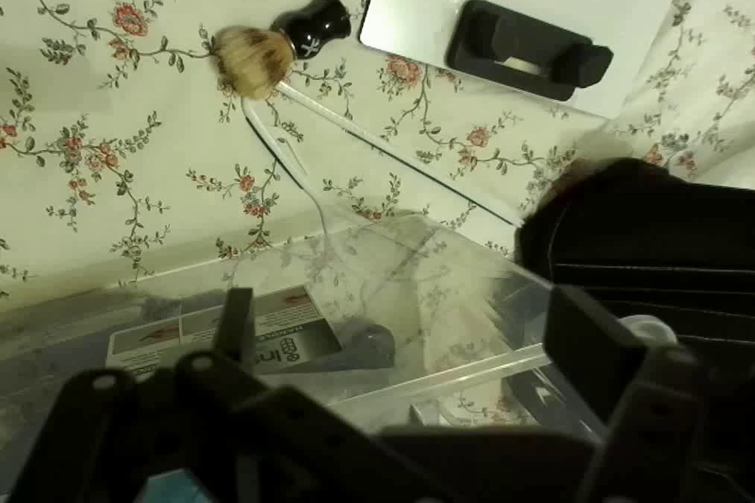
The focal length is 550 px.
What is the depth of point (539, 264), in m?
0.599
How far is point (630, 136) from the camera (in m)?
0.590
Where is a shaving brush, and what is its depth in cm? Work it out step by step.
Position in the image: (256, 51)
Opposite edges: (222, 71), (350, 25)
Size in the image = √((350 - 222)² + (71 - 25)²) = 136 px
True size ≈ 11.2 cm
Distance from the camera = focal length · true size / size in the image = 550 · 11.2 / 136 = 45.3 cm
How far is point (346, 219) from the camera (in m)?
0.545
